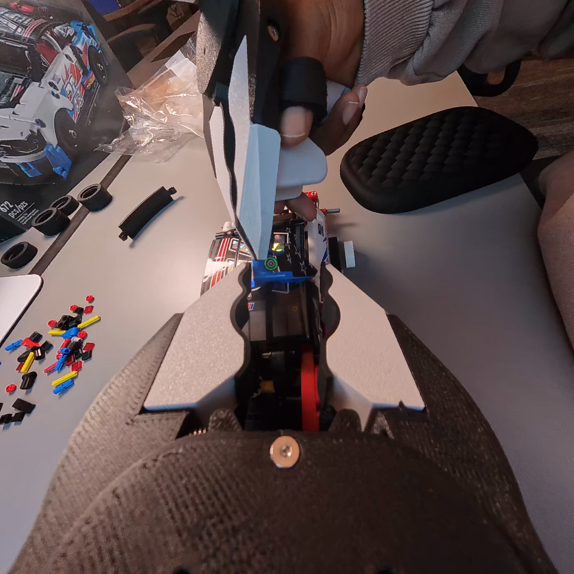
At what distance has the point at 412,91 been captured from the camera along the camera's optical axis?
1.209 feet

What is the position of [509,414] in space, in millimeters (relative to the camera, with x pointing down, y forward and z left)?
(78, 147, -136)

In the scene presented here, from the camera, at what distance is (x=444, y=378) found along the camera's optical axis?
7.0cm

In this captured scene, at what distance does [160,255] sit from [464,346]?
12.76 inches

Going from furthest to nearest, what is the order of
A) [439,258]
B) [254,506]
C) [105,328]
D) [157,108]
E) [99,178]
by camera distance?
[99,178] → [157,108] → [105,328] → [439,258] → [254,506]

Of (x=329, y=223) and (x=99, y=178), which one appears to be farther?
(x=99, y=178)

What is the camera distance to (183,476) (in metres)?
0.047

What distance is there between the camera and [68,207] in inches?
15.87

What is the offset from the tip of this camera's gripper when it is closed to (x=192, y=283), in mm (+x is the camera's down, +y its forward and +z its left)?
(11, 111, 103)

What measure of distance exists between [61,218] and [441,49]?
521 millimetres

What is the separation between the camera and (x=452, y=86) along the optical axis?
0.350 metres

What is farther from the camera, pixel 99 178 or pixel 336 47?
pixel 99 178

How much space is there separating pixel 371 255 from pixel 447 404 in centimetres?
18.2

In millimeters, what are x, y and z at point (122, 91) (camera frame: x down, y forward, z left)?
(-385, 474, 325)

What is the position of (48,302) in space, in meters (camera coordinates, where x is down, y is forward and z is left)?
(0.020, 0.300, 0.297)

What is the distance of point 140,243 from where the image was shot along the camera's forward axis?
32.3 centimetres

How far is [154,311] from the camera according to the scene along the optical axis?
0.834 feet

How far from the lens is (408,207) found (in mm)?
242

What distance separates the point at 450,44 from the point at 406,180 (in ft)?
0.320

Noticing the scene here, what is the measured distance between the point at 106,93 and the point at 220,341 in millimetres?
669

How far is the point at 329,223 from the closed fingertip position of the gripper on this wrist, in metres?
0.135

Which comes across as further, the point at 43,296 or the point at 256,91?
the point at 43,296

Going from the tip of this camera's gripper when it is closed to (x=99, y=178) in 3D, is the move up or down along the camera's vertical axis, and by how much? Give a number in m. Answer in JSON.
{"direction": "up", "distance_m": 0.194}

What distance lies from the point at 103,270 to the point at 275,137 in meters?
0.304

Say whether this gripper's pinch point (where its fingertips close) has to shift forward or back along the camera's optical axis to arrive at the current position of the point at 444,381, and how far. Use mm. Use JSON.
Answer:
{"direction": "back", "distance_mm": 84}

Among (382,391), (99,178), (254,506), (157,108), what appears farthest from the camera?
(99,178)

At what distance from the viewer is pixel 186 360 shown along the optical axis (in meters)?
0.074
